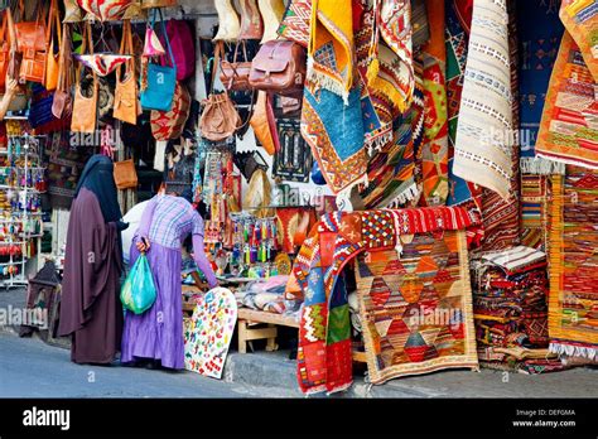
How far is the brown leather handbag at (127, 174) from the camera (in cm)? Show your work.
Edges: (126, 159), (125, 189)
True size ≈ 30.1 cm
Size in pixels = √((126 − 125)² + (189 − 159)²) = 30 px
Focal length ≈ 1240 px
Distance from the camera = focal length × true size / size in pixels = 1240 × 30.1 / 30 = 1244.1 cm
